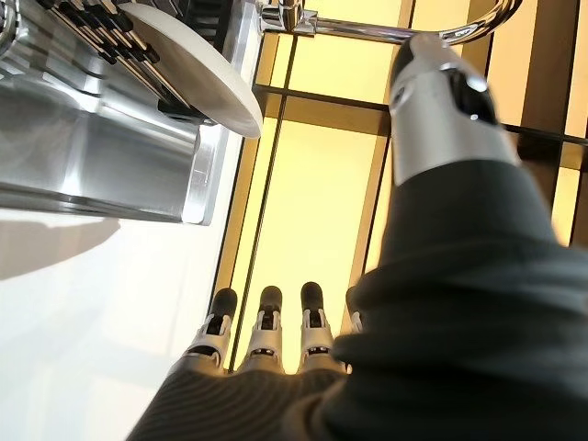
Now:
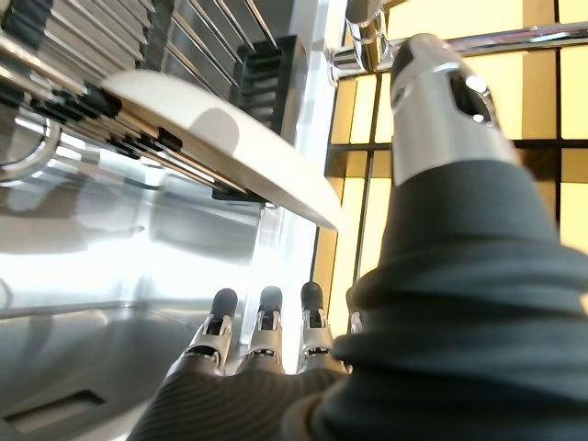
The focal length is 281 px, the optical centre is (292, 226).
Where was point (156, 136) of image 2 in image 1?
[145, 49]
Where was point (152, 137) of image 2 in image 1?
[142, 49]
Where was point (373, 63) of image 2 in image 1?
[291, 25]
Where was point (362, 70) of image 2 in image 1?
[283, 28]
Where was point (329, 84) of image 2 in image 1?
[257, 33]
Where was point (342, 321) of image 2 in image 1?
[254, 219]
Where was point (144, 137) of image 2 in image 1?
[135, 48]
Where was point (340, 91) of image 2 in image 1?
[265, 41]
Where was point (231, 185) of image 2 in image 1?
[180, 99]
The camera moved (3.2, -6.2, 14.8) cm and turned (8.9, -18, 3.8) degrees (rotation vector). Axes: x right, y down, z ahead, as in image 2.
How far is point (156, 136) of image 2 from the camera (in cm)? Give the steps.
Same point in image 1: (145, 49)
Lens distortion: small
Without the rotation = (145, 49) rotated by (-8.9, 18, -3.8) degrees = (243, 125)
Disparity in x = 243 - 156 = 87 px
Pixels from centre = 243 - 292 = -49 px
Depth = (focal length * move right - pixels from centre * move ahead) / disparity = (281 * 3.2 - (-49) * 14.8) / 87 = (899.2 - (-725.2)) / 87 = 1624.4 / 87 = 18.7 cm
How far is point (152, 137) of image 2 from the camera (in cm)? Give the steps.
Same point in image 1: (142, 49)
Lens distortion: small
Without the rotation = (142, 49) rotated by (-8.9, 18, -3.8) degrees = (241, 125)
Disparity in x = 241 - 152 = 89 px
Pixels from centre = 241 - 292 = -51 px
Depth = (focal length * move right - pixels from centre * move ahead) / disparity = (281 * 3.2 - (-51) * 14.8) / 89 = (899.2 - (-754.8)) / 89 = 1654 / 89 = 18.6 cm
